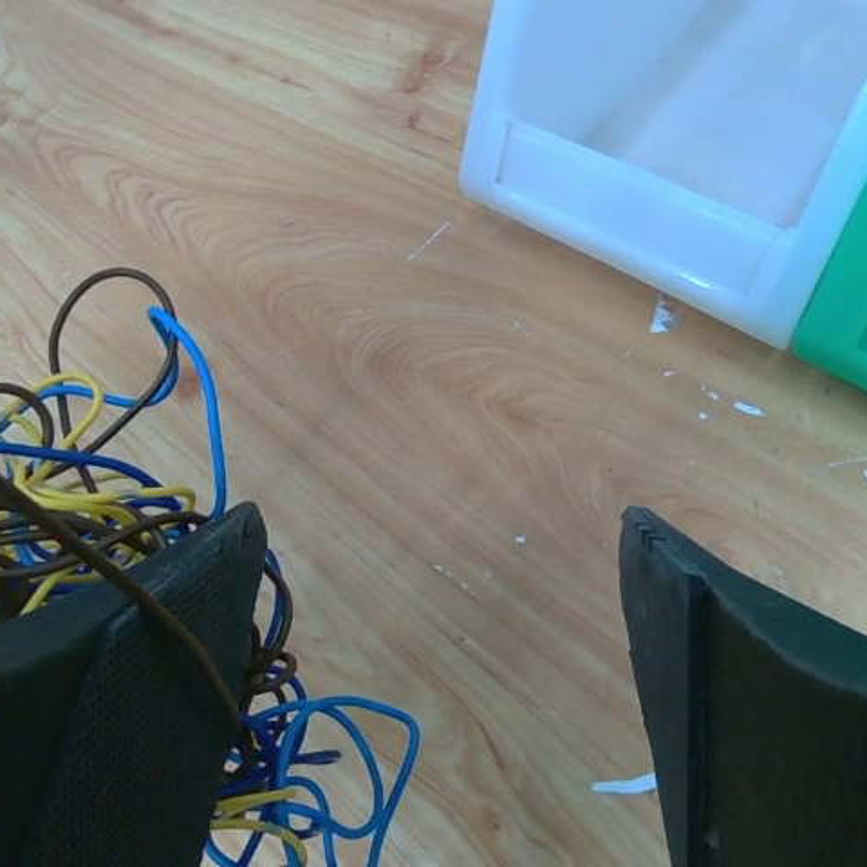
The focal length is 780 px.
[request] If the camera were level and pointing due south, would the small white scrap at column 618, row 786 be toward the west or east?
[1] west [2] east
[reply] 1
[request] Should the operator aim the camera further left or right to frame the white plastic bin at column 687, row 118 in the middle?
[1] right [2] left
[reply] 1
